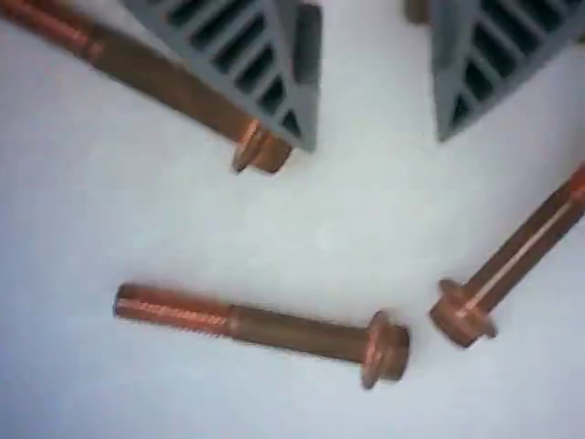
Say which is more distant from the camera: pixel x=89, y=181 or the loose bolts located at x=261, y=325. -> pixel x=89, y=181
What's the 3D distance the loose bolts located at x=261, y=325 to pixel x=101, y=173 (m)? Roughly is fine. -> 0.11 m
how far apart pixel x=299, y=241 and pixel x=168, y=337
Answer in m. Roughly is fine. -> 0.08 m
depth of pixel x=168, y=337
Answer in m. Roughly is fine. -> 0.20 m
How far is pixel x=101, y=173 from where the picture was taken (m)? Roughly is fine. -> 0.21 m
